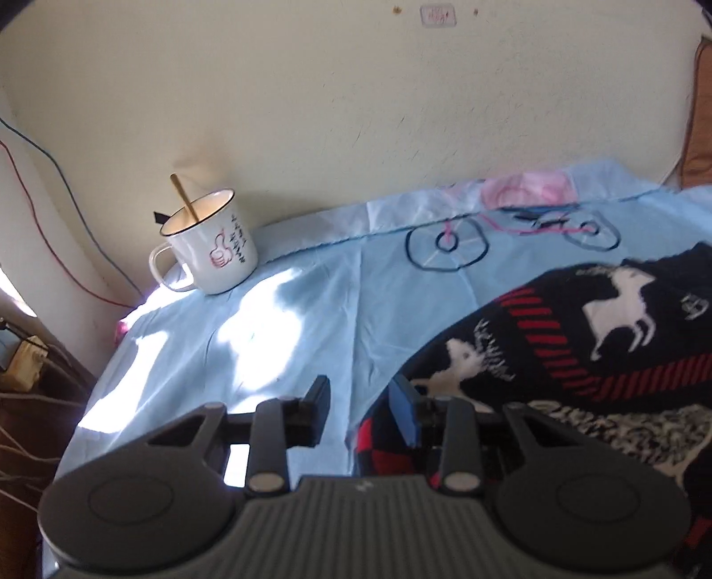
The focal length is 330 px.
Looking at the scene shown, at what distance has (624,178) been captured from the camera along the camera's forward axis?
0.294m

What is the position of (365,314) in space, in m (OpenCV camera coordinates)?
(0.001, 0.006, 0.252)

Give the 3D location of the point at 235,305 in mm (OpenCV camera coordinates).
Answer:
(-117, 0, 289)

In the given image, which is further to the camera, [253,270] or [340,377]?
[253,270]

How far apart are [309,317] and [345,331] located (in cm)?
3.7

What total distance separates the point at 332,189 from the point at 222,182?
0.131 meters

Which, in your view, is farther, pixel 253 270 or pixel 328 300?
pixel 253 270

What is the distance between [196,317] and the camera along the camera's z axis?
0.305m

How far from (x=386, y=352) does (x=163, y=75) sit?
361 mm

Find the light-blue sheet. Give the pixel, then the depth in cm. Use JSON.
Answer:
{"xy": [276, 321], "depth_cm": 26.5}

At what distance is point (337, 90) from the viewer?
27.8 centimetres

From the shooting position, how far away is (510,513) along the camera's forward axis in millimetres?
48

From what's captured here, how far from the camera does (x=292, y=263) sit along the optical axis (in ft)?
1.080

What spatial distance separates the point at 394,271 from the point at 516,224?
13.5 cm

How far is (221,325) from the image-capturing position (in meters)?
0.267

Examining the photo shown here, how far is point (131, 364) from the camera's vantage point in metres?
0.273

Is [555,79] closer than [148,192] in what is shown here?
Yes

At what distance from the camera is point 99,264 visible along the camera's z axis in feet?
1.317
